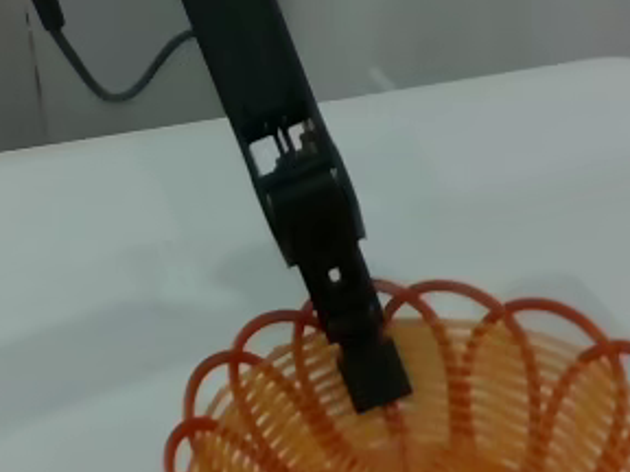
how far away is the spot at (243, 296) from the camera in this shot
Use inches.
~21.0 in
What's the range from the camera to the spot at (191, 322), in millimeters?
~515 mm
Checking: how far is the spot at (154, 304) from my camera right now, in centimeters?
~52.7 cm
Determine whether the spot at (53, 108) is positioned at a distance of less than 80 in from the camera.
yes
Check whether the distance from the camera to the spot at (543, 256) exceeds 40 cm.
yes
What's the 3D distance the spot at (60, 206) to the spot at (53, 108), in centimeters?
~87.4 cm
